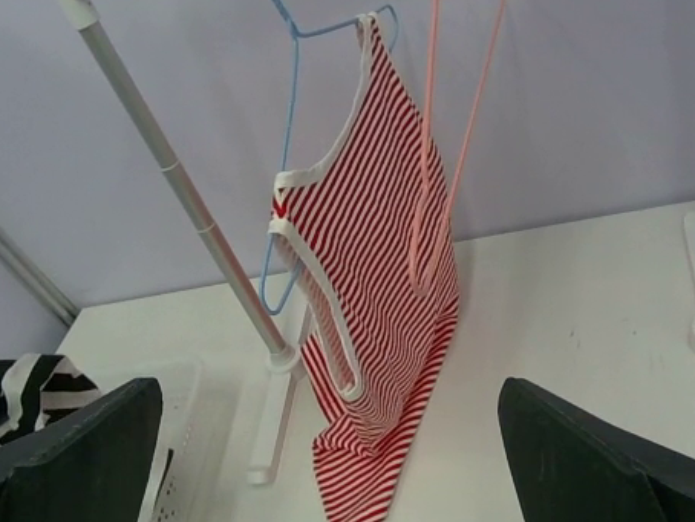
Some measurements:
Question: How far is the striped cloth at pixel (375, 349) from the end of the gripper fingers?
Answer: The striped cloth at pixel (375, 349) is 0.419 m away.

